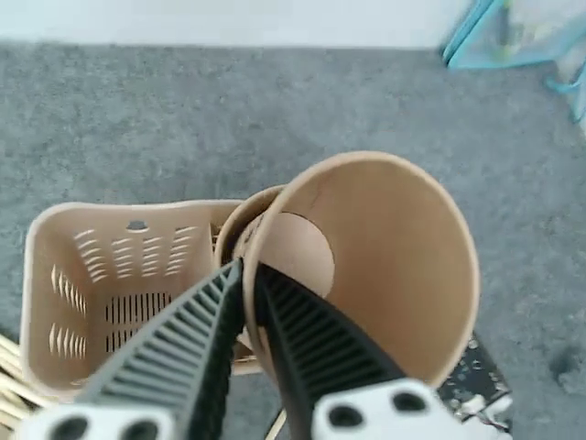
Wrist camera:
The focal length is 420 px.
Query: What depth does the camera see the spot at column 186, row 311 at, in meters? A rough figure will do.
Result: 0.11
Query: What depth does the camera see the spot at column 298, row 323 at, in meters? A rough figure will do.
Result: 0.11
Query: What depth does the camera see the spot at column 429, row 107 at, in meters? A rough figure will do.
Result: 0.48
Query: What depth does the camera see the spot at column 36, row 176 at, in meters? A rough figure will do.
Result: 0.34
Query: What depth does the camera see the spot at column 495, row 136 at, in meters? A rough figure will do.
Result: 0.50
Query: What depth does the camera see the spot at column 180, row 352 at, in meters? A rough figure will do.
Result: 0.09
